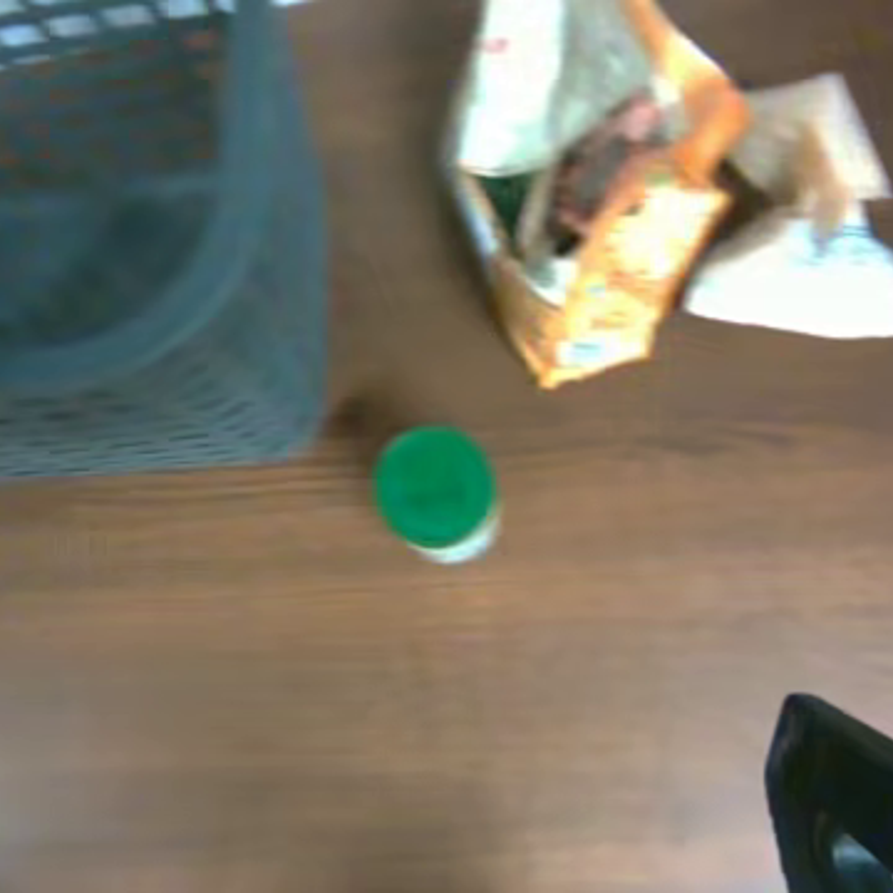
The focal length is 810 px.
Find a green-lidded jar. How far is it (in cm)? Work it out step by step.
Pixel: (435, 484)
Endpoints: (378, 494), (497, 494)
Span in the image = 497 − 378 = 119 px
Physical span ≈ 6.5 cm
Distance from the camera = focal length × physical span / span in the image = 810 × 6.5 / 119 = 44.2 cm
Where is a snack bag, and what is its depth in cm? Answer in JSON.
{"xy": [601, 112], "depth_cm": 41.6}
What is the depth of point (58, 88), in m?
0.523
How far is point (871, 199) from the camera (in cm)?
52.1
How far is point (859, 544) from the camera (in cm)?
46.3
